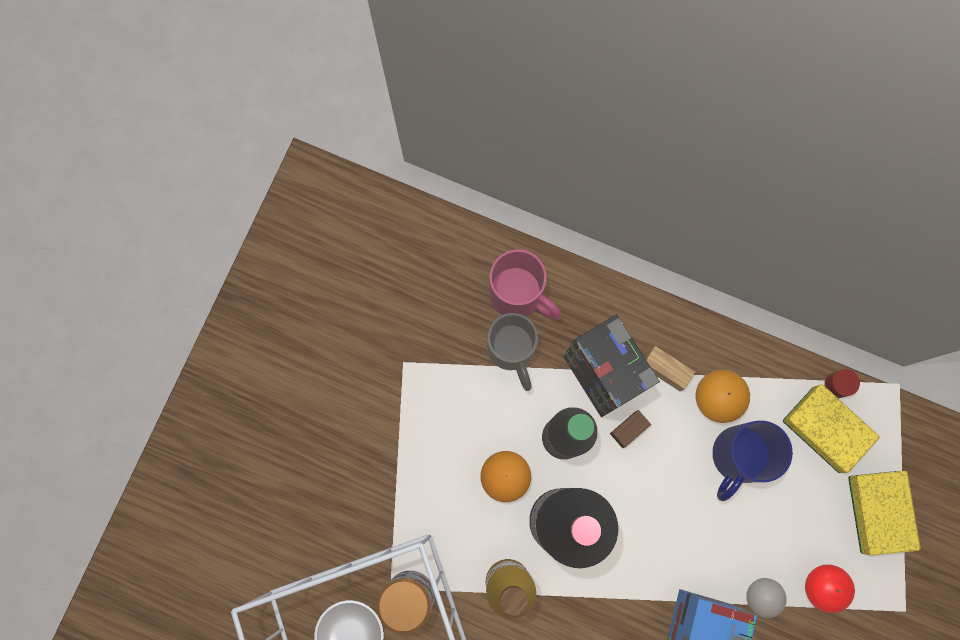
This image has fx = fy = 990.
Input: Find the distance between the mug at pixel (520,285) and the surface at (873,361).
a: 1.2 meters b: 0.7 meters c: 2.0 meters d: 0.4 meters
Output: a: 1.2 meters
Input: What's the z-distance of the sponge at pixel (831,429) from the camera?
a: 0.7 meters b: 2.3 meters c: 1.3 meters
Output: c: 1.3 meters
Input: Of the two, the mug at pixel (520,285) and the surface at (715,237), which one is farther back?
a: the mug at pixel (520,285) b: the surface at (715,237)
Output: b: the surface at (715,237)
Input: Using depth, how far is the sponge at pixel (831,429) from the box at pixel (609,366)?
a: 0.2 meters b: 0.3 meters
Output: b: 0.3 meters
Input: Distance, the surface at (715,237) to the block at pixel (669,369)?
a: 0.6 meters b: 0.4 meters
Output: a: 0.6 meters
